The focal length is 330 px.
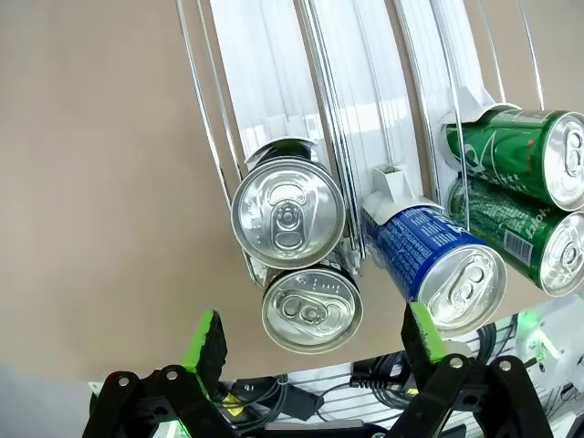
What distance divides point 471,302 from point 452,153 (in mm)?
134

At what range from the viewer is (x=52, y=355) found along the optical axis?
33.5 cm

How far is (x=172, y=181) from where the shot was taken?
10.57 inches

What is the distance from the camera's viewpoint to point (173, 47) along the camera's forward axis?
23.4 centimetres

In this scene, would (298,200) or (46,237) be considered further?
(46,237)

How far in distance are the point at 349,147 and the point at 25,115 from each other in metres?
0.32

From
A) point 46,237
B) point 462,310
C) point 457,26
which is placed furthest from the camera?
point 46,237

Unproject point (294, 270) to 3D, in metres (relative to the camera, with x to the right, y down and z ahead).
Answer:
(0.001, 0.023, 0.157)

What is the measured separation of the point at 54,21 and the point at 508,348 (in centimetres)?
82.2

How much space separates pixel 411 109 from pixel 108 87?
0.850 feet

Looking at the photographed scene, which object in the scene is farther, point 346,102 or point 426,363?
point 346,102

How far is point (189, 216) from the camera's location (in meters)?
0.28

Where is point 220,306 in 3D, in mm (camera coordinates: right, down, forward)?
(-68, 80, 304)

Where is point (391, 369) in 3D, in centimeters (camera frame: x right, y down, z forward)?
(16.1, 23.7, 48.2)

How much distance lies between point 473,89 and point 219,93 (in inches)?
7.75

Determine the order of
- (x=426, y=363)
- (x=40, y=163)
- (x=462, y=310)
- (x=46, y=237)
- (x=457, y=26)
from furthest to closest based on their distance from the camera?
(x=46, y=237) → (x=40, y=163) → (x=457, y=26) → (x=462, y=310) → (x=426, y=363)

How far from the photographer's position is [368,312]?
0.31 meters

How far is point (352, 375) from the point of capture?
489 mm

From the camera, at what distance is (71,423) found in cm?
163.9

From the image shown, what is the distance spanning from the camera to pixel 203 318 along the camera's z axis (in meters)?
0.13

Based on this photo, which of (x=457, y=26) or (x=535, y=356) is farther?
(x=535, y=356)

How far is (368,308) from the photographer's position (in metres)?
0.30

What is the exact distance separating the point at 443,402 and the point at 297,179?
4.12 inches
